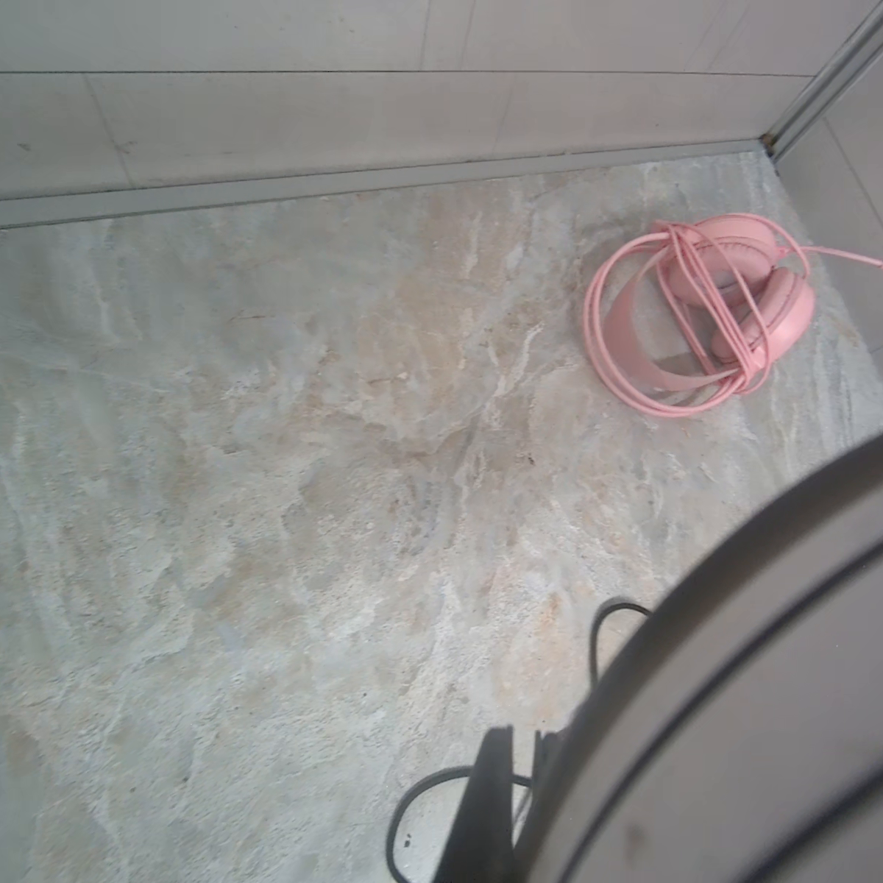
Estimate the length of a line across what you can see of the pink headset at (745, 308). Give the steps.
Actual size ≈ 15.2 cm
Opposite edges: (684, 224), (780, 356)
Apparent size = √((780 - 684)² + (356 - 224)²) = 163 px
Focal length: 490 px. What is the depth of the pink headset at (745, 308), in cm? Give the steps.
Distance from the camera = focal length × actual size / apparent size = 490 × 15.2 / 163 = 45.7 cm
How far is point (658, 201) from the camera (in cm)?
58.4
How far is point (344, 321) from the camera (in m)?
0.413
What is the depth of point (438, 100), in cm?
45.1
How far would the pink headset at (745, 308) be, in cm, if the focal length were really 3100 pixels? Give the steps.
Distance from the camera = focal length × actual size / apparent size = 3100 × 15.2 / 163 = 289.1 cm
